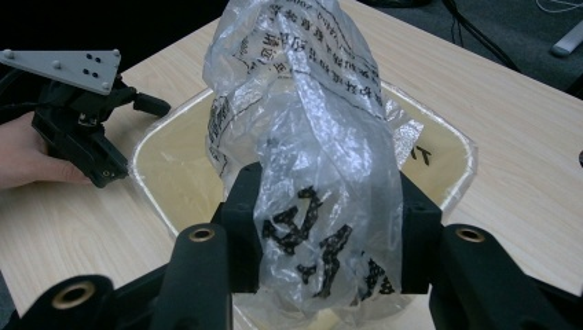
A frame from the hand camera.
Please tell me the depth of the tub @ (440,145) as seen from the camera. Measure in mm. Around 186 millimeters.
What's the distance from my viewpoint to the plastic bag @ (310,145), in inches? Around 3 inches.
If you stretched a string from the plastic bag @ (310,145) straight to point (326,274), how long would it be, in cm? Around 3 centimeters.
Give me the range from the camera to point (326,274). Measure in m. Around 0.07 meters.
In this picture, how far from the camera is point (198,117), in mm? Around 207 millimeters.
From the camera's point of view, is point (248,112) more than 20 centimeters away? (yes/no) No.
